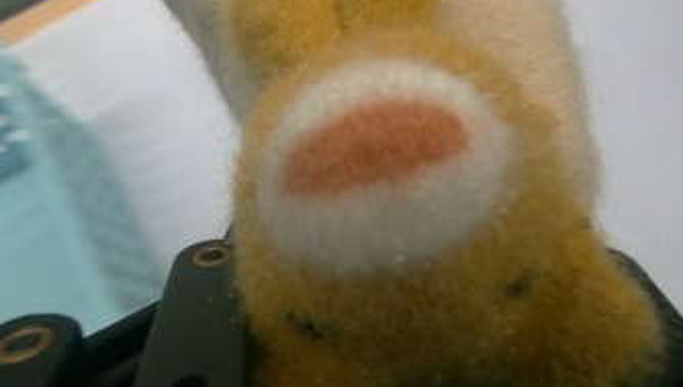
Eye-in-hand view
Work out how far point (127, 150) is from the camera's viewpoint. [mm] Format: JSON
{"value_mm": 264}
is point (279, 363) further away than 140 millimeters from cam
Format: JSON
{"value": false}
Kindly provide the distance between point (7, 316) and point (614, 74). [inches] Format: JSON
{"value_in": 14.3}
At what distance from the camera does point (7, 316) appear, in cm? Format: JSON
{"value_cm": 23.3}
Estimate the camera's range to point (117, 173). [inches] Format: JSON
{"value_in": 10.2}
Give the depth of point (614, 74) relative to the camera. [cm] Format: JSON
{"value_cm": 26.1}
